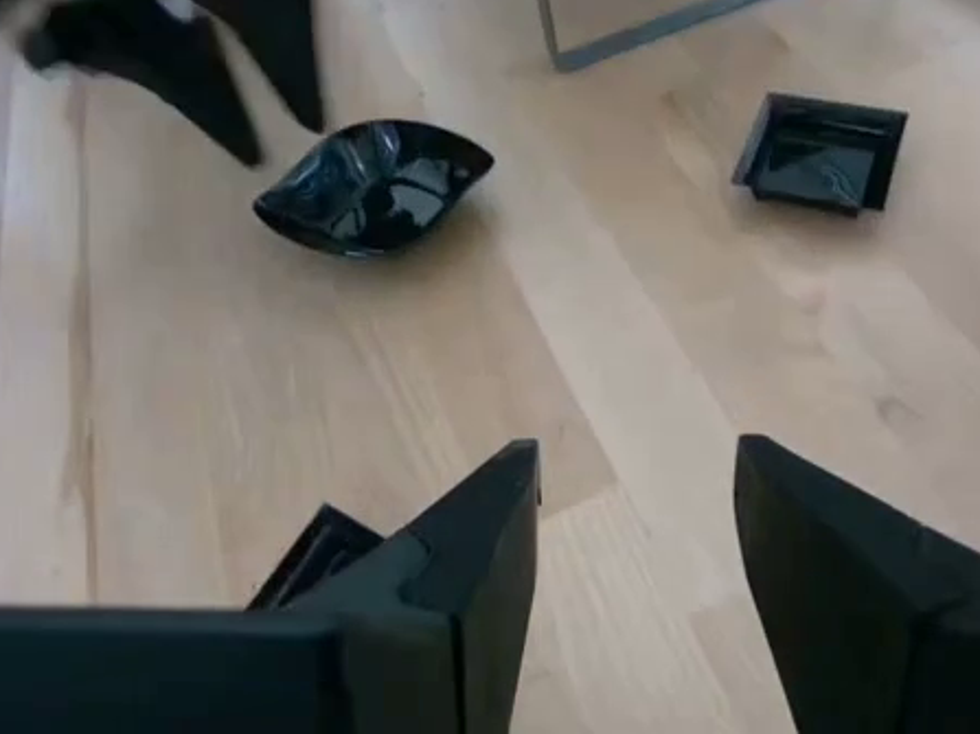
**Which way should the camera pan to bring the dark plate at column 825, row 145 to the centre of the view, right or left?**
right

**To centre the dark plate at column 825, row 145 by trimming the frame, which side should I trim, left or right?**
left

